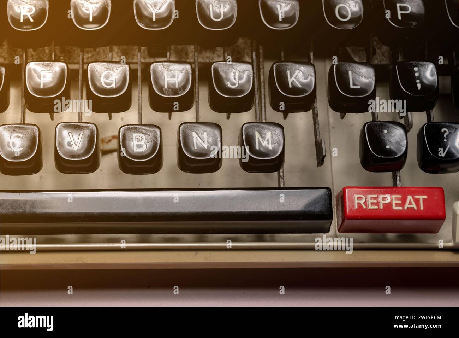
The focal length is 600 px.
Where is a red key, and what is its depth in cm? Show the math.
Position in the image: (390, 209)
Endpoints: (336, 209), (445, 209)
Apparent size = 445 − 336 = 109 px
Actual size ≈ 3.4 cm
Distance from the camera = focal length × actual size ÷ apparent size = 600 × 3.4 ÷ 109 = 18.7 cm
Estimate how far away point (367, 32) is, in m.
0.200
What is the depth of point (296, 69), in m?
0.190
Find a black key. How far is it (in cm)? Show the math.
Position in the image: (46, 85)
Endpoints: (38, 112), (53, 61)
Apparent size = √((53 − 38)² + (112 − 61)²) = 53 px
Actual size ≈ 1.7 cm
Distance from the camera = focal length × actual size ÷ apparent size = 600 × 1.7 ÷ 53 = 19.2 cm
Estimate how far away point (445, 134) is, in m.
0.187
